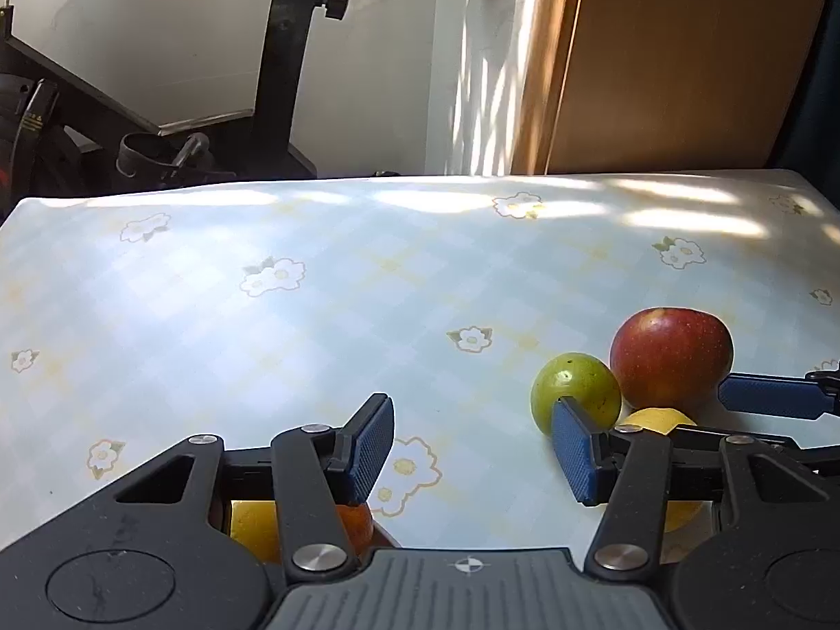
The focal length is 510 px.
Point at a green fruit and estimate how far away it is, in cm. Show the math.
Location: (580, 376)
Opposite edges: (530, 396), (619, 388)
Size in pixels = √((619 - 530)² + (396 - 388)²) = 89 px
Physical size ≈ 4.4 cm
Depth = focal length × physical size / size in pixels = 510 × 4.4 / 89 = 25.2 cm
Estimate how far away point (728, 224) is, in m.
0.434
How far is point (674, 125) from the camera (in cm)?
49.6
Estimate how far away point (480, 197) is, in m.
0.418
